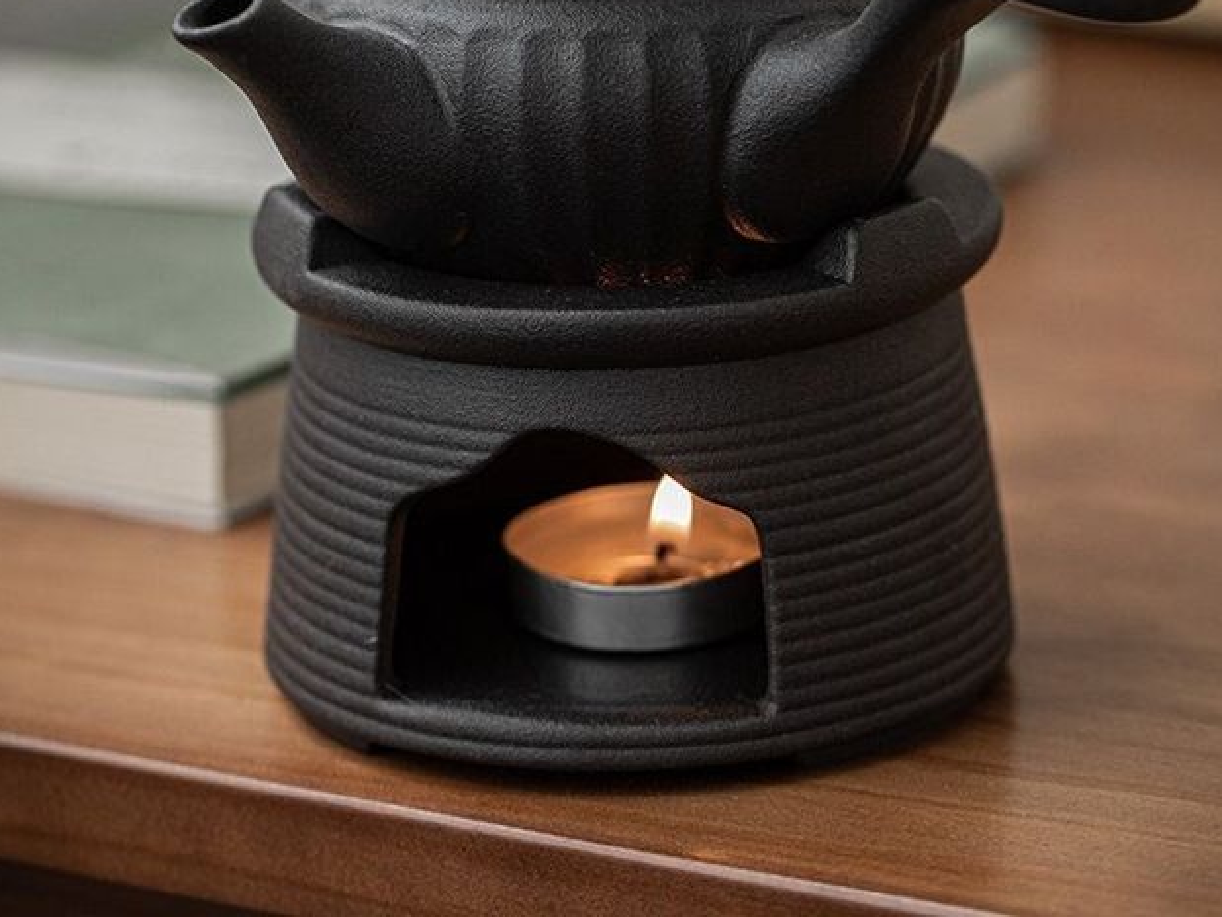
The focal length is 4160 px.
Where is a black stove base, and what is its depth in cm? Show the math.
Position in the image: (610, 408)
Edges: (281, 514), (991, 473)
Size in the image = √((991 - 281)² + (514 - 473)²) = 711 px
True size ≈ 10.2 cm
Distance from the camera = focal length · true size / size in the image = 4160 · 10.2 / 711 = 59.7 cm
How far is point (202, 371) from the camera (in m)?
0.70
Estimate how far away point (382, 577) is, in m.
0.60
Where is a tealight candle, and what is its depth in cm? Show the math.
Position in the image: (633, 569)
Edges: (510, 563), (760, 575)
Size in the image = √((760 - 510)² + (575 - 563)²) = 250 px
True size ≈ 3.8 cm
Distance from the camera = focal length · true size / size in the image = 4160 · 3.8 / 250 = 63.2 cm
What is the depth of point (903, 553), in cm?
60.3
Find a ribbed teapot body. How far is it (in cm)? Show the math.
Position in the image: (582, 108)
Edges: (300, 96), (940, 108)
Size in the image = √((940 - 300)² + (108 - 96)²) = 640 px
True size ≈ 8.9 cm
Distance from the camera = focal length · true size / size in the image = 4160 · 8.9 / 640 = 57.9 cm
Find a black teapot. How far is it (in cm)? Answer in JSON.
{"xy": [645, 32], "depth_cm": 57.2}
